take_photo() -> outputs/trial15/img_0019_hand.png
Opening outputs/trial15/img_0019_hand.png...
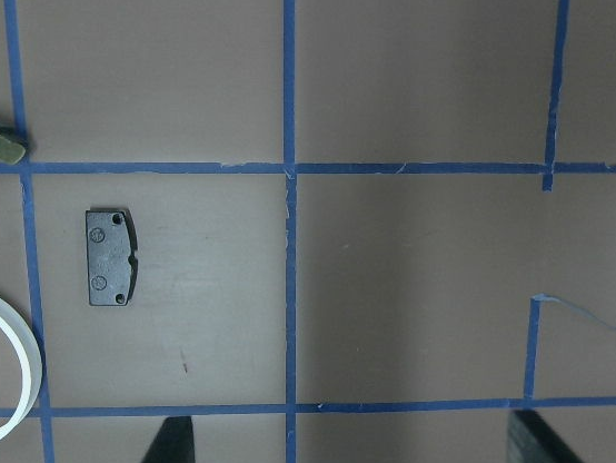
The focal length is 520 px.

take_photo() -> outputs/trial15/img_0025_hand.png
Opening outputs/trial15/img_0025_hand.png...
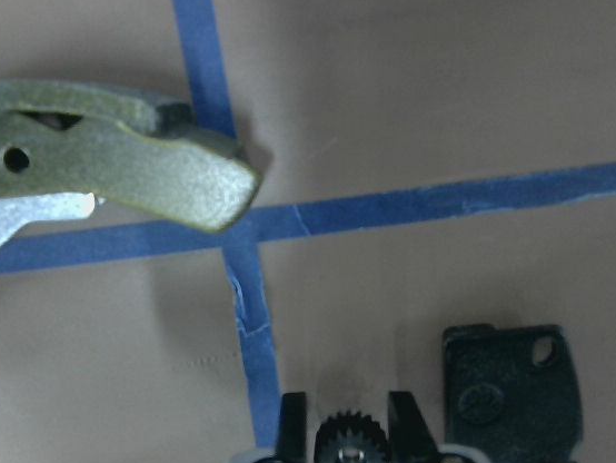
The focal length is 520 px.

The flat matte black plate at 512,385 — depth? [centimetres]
15.2
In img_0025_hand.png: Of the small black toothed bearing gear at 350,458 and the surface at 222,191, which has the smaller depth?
surface at 222,191
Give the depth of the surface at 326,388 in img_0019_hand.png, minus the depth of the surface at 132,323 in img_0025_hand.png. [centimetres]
35.8
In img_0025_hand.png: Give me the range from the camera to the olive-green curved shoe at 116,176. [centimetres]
12.2
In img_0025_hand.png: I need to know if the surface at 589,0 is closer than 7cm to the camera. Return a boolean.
False
